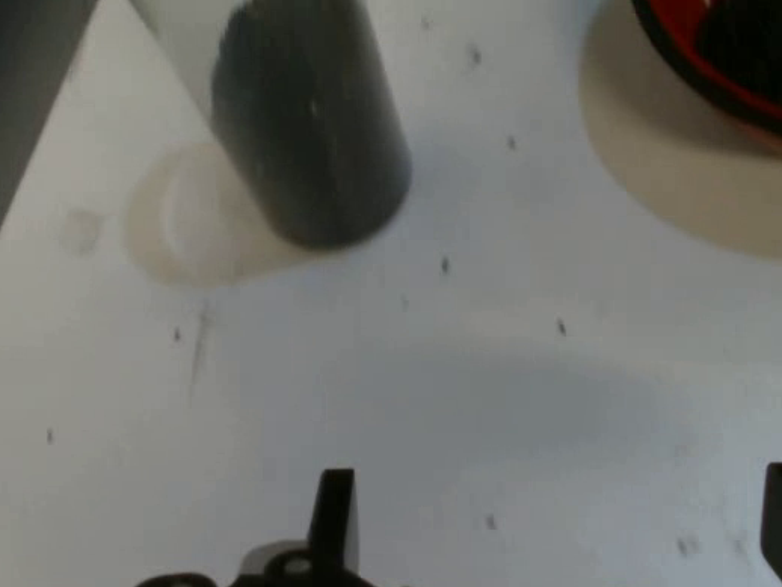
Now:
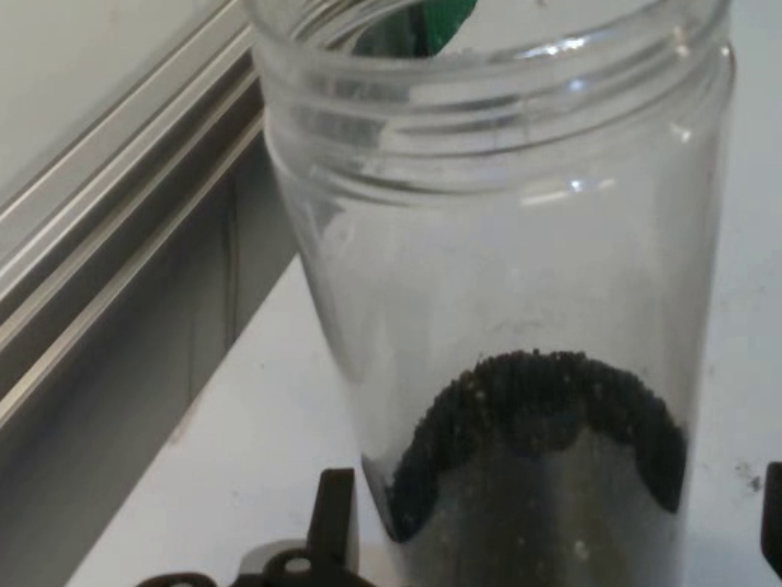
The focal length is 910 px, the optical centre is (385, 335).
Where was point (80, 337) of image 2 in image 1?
out of view
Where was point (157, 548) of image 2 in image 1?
[75, 158]
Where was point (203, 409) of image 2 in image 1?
[88, 53]
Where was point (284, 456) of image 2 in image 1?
[155, 83]
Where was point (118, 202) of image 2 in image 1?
out of view
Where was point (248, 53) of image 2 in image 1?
out of view
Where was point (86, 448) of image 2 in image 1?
[10, 98]
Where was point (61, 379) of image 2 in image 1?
out of view
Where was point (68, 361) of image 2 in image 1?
out of view
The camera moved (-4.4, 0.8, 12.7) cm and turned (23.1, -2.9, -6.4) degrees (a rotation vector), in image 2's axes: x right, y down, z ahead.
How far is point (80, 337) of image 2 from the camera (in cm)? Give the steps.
In image 1: out of view, so can't triangulate
Depth by eye: about 45.5 cm
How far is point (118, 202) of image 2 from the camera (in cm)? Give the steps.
In image 1: out of view, so can't triangulate
Depth by eye: about 47.2 cm
